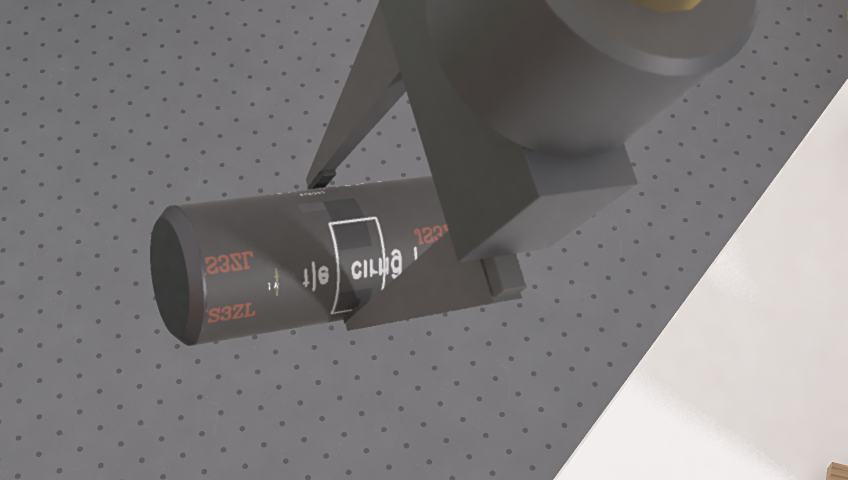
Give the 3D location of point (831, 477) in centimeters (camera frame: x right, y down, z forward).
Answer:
(25.8, 15.1, 81.9)

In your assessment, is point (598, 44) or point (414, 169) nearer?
point (598, 44)

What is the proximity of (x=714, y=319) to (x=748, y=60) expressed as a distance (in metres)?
1.07

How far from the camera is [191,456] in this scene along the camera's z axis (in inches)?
61.01

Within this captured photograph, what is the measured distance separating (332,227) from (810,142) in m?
0.58

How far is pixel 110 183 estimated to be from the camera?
68.76 inches

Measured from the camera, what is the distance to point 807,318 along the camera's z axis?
35.06 inches

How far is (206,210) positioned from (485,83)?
172mm

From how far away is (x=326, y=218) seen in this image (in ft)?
1.60

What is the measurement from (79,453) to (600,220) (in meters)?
0.73

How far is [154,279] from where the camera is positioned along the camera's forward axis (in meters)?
0.50

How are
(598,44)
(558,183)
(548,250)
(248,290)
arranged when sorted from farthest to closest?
(548,250) > (248,290) > (558,183) > (598,44)

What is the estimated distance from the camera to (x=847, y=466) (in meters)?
0.82

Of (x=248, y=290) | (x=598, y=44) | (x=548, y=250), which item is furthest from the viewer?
(x=548, y=250)

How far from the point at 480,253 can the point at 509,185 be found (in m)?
0.04

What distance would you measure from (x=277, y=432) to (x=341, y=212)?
1111 mm

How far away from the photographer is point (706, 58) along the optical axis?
0.32 m

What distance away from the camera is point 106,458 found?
5.074 ft

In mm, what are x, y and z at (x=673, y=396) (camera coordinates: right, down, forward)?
(166, 104, 859)

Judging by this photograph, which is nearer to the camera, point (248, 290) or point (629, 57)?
point (629, 57)

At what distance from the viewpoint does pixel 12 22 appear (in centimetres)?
188.7

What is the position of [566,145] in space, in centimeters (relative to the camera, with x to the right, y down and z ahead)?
(3.8, -2.5, 34.7)
